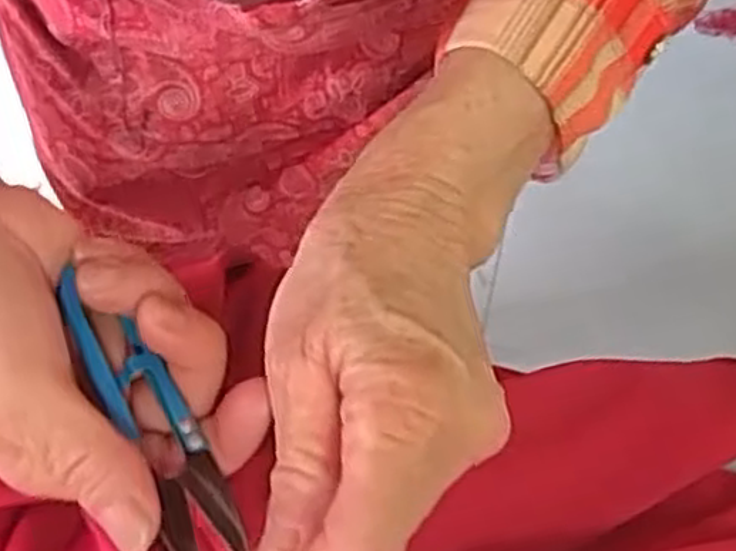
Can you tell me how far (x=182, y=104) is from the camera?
52.3 cm

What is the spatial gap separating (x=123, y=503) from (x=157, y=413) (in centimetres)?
3.8

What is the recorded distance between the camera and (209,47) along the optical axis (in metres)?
0.47

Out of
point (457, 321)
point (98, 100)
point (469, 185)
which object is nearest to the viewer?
point (457, 321)

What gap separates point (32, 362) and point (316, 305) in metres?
0.07

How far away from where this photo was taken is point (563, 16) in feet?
0.90

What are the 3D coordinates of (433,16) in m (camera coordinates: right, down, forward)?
(0.033, -0.132, 0.482)

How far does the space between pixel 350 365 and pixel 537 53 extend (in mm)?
110

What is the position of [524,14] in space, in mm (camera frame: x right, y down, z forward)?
(45, -75, 273)

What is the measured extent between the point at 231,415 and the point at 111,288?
0.05 meters

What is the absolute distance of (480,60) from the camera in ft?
0.89

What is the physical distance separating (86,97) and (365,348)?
1.162ft

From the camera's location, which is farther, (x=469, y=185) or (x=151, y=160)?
(x=151, y=160)

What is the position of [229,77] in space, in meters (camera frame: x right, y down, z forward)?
(-0.076, -0.109, 0.517)

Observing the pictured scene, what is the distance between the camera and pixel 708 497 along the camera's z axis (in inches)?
13.00

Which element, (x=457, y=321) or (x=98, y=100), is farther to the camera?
(x=98, y=100)

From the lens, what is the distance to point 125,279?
258mm

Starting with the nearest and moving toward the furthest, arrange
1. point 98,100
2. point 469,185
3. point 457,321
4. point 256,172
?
point 457,321 → point 469,185 → point 98,100 → point 256,172

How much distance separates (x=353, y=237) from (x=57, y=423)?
89mm

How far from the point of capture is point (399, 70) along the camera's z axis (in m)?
0.52

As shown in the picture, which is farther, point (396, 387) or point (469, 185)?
point (469, 185)

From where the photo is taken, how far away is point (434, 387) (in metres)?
0.22

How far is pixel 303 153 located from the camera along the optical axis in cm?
57.7
